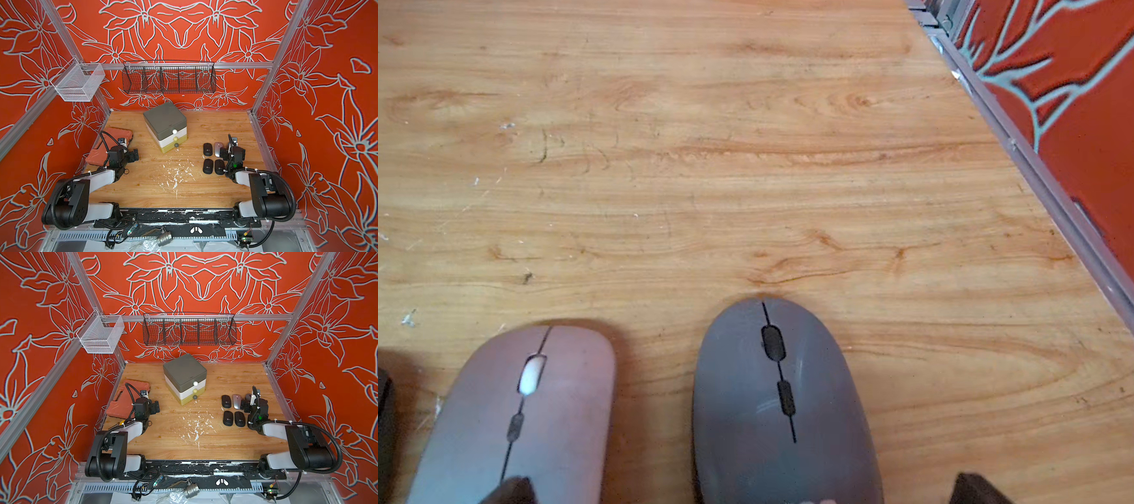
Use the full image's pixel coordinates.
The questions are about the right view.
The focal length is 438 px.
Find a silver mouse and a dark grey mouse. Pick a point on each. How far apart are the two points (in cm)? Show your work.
Silver mouse: pixel (531, 411), depth ≈ 14.6 cm
Dark grey mouse: pixel (787, 453), depth ≈ 13.9 cm
Offset across the image ≈ 8.6 cm
Depth offset = 14.6 − 13.9 = 0.7 cm
Distance = √(offset across the image² + depth offset²) = √(8.6² + 0.7²) = 8.6 cm
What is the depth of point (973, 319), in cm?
20.7
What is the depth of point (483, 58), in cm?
29.5
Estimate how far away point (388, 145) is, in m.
0.24
